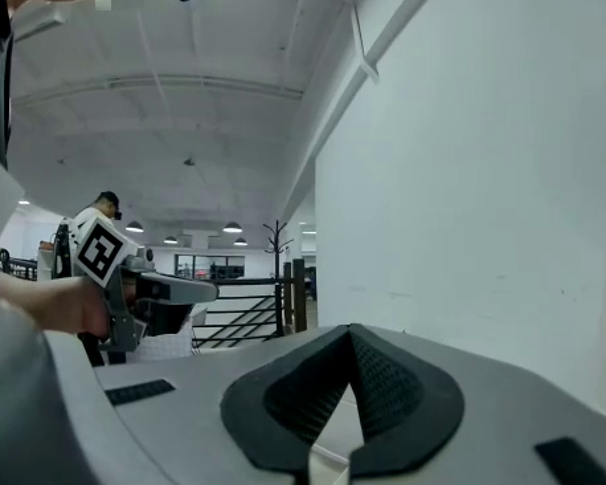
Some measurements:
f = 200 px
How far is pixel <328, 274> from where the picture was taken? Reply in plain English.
The estimated depth of pixel <328, 274> from the camera is 4.4 ft.
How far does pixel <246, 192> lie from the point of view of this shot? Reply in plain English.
In this image, the depth of pixel <246, 192> is roughly 18.7 ft.
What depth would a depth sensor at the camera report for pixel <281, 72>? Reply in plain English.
Pixel <281, 72> appears at a camera distance of 6.9 ft.
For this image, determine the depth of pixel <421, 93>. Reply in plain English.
From the lens, pixel <421, 93> is about 1.6 ft away.
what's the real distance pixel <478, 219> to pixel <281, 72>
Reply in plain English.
Pixel <478, 219> and pixel <281, 72> sit about 9.3 ft from each other.
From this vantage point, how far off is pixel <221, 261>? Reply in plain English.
Pixel <221, 261> appears at a camera distance of 19.7 ft.
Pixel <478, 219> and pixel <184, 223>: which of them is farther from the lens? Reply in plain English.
Seen from the camera, of pixel <478, 219> and pixel <184, 223> the further one is pixel <184, 223>.
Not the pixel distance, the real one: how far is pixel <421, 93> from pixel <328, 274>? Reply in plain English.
Measured in 3D, the distance from pixel <421, 93> to pixel <328, 274> is 3.8 ft.
